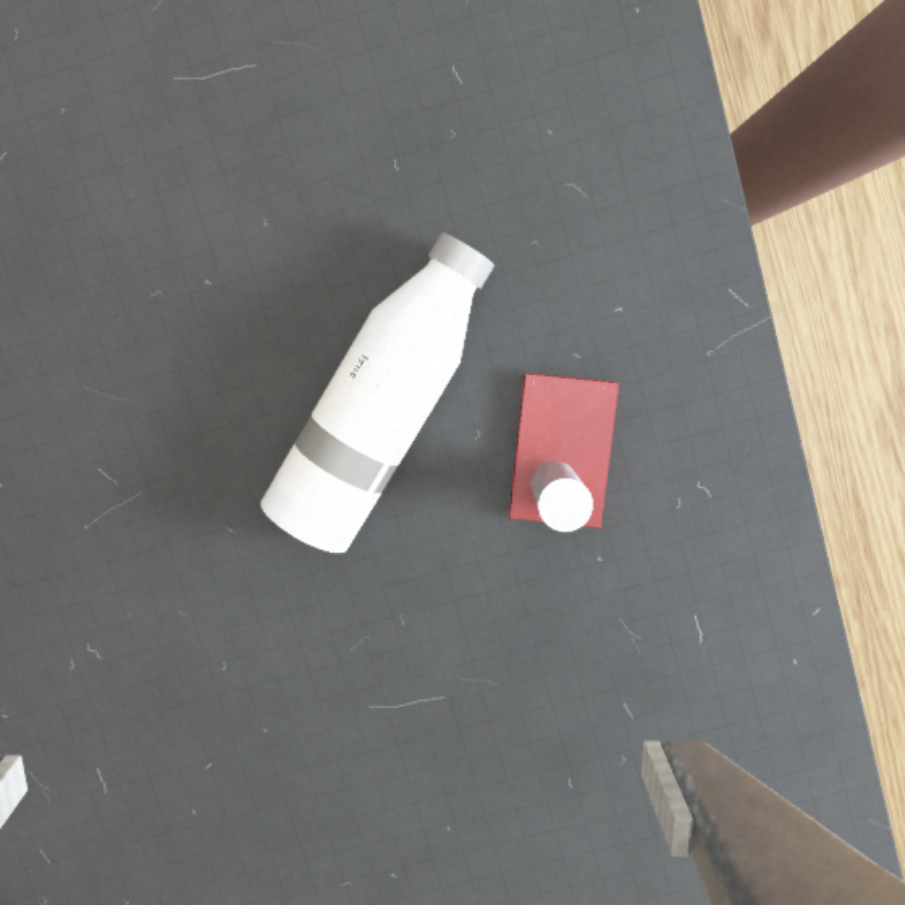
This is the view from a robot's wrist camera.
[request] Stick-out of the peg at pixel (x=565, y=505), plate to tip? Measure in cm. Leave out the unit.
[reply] 6
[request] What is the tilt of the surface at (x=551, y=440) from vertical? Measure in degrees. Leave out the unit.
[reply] 90
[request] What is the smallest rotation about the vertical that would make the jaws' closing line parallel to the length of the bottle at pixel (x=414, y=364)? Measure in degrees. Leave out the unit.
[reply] 58
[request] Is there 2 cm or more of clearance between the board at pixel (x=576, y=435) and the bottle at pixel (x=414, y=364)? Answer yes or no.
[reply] yes
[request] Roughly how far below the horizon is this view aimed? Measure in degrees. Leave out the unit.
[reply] 82
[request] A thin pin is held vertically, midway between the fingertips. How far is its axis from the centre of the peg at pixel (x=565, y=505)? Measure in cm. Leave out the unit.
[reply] 6
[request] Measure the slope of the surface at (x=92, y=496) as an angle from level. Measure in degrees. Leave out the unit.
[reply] 0
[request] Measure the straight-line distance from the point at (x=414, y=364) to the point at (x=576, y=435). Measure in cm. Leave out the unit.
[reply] 10
